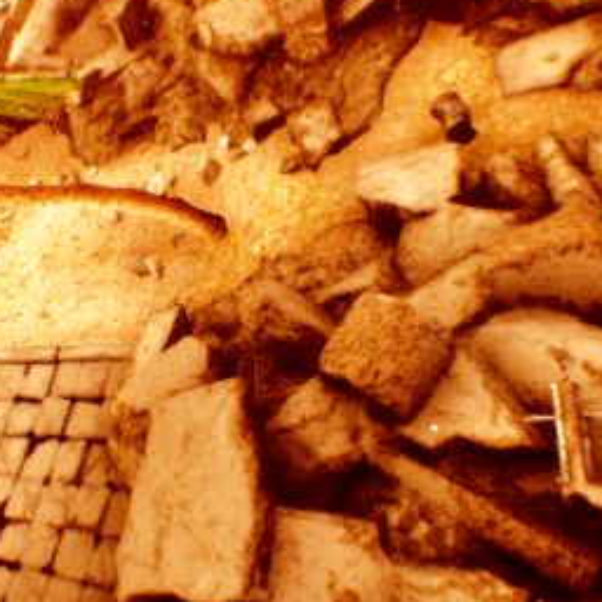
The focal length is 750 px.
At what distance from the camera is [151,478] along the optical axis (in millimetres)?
10133

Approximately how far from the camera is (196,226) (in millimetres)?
14547

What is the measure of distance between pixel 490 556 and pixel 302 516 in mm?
2201

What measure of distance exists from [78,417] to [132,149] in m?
6.74

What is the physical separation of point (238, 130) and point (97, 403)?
21.2ft

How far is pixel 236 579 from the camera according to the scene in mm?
9073

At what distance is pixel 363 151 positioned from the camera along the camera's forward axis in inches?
565

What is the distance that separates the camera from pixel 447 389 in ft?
29.6

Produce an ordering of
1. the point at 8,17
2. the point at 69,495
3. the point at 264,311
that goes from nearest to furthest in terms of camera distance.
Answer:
the point at 264,311, the point at 69,495, the point at 8,17

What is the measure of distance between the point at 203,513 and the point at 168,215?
20.9ft

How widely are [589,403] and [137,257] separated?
9928 mm

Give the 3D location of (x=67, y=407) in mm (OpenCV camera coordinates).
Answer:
(-4745, 2159, 14561)

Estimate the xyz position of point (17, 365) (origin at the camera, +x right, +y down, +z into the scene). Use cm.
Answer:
(-626, 143, 1580)

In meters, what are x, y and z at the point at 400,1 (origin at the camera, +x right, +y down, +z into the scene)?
(1.90, -6.02, 15.72)

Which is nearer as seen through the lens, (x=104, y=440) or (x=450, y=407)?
(x=450, y=407)

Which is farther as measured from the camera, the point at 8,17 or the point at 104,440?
the point at 8,17

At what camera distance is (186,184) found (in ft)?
52.5

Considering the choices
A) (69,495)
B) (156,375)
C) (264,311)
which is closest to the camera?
(264,311)

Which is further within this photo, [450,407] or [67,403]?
[67,403]

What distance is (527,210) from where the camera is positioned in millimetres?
11769

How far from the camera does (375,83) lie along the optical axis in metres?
14.9

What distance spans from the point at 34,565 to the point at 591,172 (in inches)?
443

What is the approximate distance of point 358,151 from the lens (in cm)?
1439
